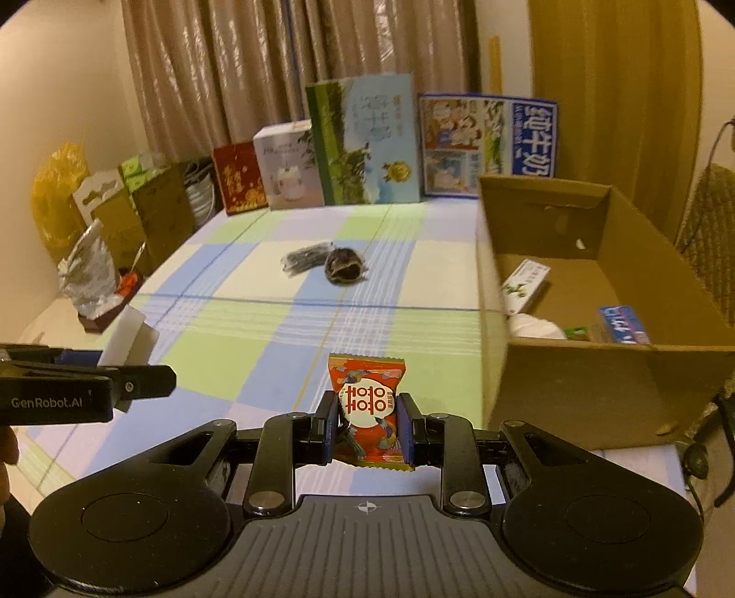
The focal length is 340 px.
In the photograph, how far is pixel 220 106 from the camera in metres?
1.38

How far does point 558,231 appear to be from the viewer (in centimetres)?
44.5

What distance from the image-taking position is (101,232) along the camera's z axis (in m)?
0.97

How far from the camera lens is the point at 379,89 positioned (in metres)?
0.53

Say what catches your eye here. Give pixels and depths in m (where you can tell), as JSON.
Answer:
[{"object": "blue packet", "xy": [625, 324], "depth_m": 0.306}, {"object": "white-and-green packet", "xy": [526, 283], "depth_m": 0.392}, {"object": "cardboard box", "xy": [584, 382], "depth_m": 0.192}, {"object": "yellow bag", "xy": [58, 189]}, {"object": "red candy packet", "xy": [368, 410], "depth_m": 0.135}]

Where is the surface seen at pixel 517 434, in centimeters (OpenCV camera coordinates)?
(3.9, 3.0, 8.0)

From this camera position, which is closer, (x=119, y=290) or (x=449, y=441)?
(x=449, y=441)

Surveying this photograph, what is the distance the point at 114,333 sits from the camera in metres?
0.16

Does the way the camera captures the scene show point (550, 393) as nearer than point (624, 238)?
Yes

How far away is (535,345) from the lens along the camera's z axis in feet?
0.60

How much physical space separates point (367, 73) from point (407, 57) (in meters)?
0.20

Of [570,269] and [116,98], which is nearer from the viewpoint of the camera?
[570,269]

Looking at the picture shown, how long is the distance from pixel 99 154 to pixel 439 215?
1933 mm

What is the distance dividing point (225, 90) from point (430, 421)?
5.950 ft

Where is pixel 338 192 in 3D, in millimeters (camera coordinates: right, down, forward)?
(-59, -266, 689)

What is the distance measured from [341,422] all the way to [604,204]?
49.2cm

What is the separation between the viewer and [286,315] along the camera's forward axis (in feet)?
1.48

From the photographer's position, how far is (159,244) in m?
1.18
